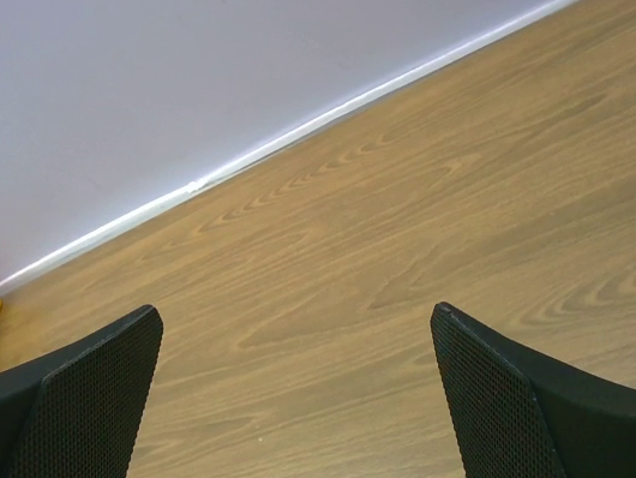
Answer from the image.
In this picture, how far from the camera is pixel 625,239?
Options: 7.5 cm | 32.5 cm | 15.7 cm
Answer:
32.5 cm
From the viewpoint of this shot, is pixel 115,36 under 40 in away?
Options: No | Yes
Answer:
Yes
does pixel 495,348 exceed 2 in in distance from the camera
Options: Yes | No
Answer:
Yes
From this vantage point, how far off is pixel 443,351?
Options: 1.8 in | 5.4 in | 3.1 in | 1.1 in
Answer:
5.4 in
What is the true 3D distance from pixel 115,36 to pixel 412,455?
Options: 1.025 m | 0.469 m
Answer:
0.469 m
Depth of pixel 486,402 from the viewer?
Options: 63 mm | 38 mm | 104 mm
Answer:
104 mm
